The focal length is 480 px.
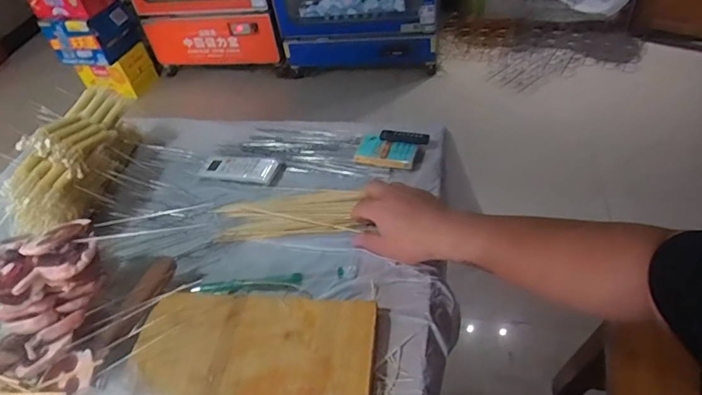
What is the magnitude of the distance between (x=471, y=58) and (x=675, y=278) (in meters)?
1.93

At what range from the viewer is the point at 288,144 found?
2.752 feet

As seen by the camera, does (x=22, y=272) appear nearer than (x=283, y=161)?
Yes

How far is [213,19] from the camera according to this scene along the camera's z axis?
237.2cm

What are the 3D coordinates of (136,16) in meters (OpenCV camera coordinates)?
(-1.106, -0.934, 2.485)

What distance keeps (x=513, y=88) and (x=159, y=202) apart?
1694mm

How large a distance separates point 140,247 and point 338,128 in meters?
0.38

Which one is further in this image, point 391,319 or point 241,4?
point 241,4

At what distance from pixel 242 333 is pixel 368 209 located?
0.21 metres

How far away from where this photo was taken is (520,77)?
6.707 ft

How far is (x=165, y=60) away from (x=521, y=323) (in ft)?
7.43

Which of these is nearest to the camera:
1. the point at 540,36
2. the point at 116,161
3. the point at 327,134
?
the point at 116,161

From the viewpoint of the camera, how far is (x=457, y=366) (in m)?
1.27

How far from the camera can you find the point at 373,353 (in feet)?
1.71

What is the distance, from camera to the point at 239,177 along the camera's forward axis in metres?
0.76

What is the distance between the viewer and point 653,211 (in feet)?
5.53

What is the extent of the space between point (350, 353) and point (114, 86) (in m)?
2.53

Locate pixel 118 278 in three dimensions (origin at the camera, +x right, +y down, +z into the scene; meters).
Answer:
(-0.316, 0.110, 0.654)

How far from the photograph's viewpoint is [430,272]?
0.61 m

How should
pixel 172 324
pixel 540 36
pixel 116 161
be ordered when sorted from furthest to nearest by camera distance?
pixel 540 36
pixel 116 161
pixel 172 324

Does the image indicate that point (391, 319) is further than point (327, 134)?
No

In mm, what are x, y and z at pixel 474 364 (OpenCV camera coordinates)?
(327, 443, 1280)

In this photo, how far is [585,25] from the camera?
2.02 metres
